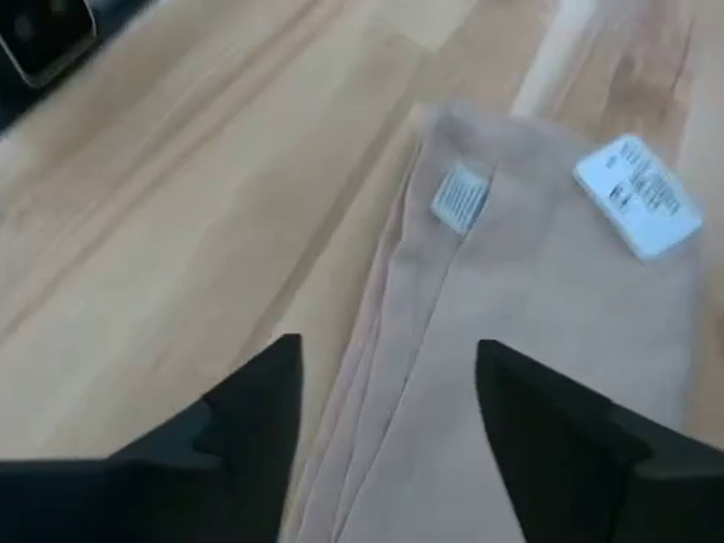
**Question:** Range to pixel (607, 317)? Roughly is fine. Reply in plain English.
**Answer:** In this image, the depth of pixel (607, 317) is roughly 0.21 m.

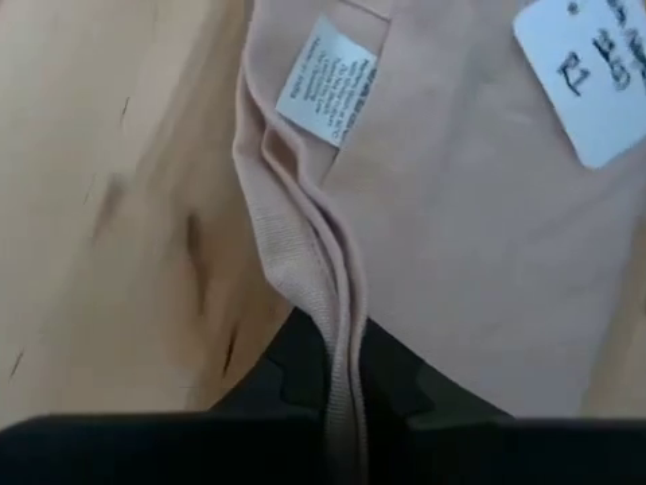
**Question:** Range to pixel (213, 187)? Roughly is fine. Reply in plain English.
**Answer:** In this image, the depth of pixel (213, 187) is roughly 0.12 m.

